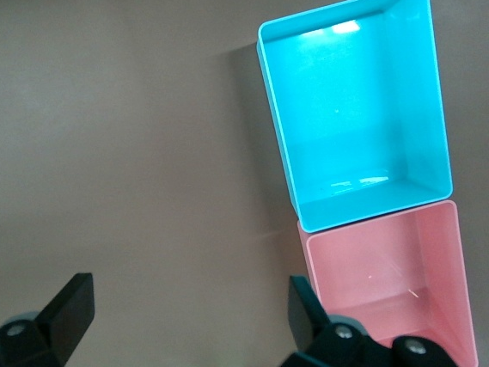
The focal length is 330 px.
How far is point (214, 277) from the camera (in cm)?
63.6
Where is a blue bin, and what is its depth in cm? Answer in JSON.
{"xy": [350, 65], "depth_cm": 56.6}
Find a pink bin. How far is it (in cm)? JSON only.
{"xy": [388, 272], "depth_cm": 63.9}
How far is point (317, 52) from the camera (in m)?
0.561
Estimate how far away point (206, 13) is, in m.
0.548
